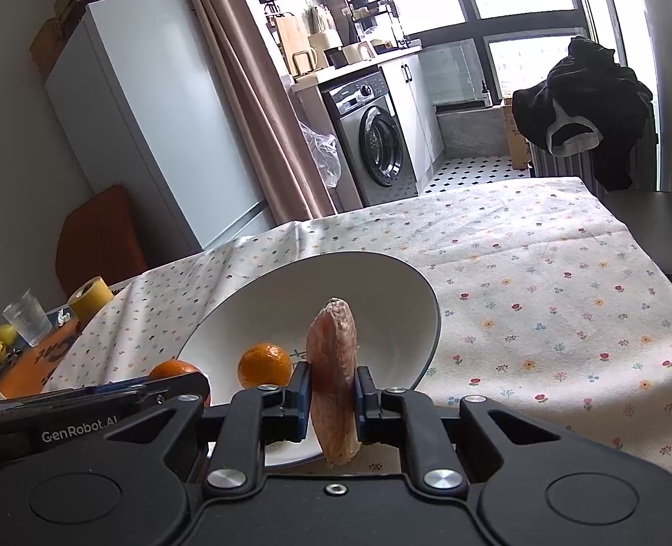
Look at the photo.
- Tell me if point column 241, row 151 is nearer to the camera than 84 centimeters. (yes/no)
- no
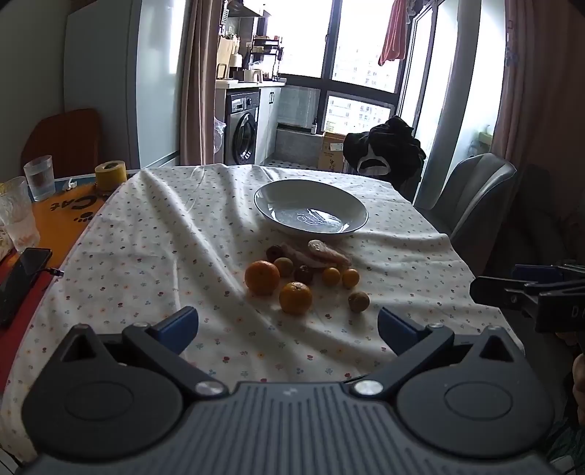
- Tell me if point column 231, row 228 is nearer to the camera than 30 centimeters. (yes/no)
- no
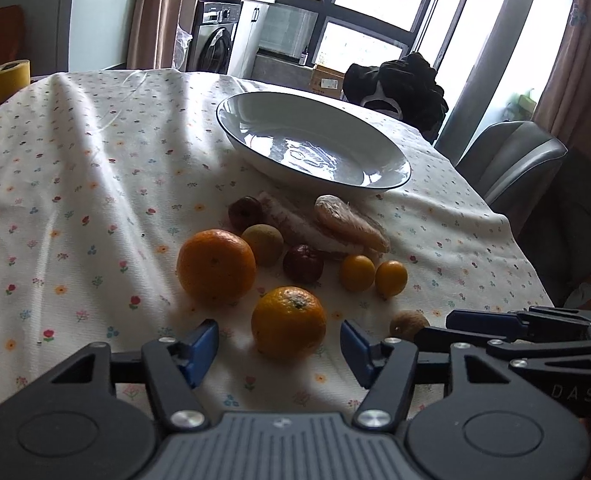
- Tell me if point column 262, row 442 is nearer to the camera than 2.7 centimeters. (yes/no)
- no
